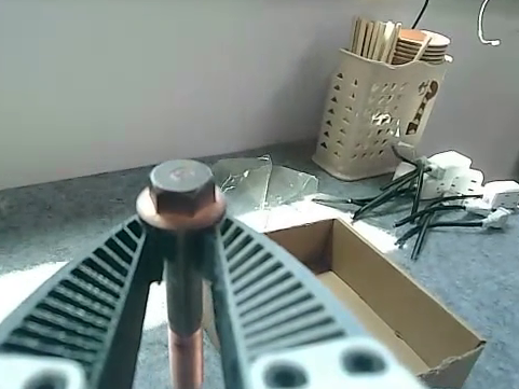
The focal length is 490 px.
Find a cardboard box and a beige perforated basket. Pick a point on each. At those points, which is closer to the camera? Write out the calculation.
Cardboard box: at (433, 343), depth: about 35.1 cm
Beige perforated basket: at (380, 102), depth: about 59.5 cm
Compare the depths: 35.1 < 59.5
Closer to the camera: cardboard box
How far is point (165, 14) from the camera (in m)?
0.522
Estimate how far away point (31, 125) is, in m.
0.497
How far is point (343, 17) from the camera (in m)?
0.657
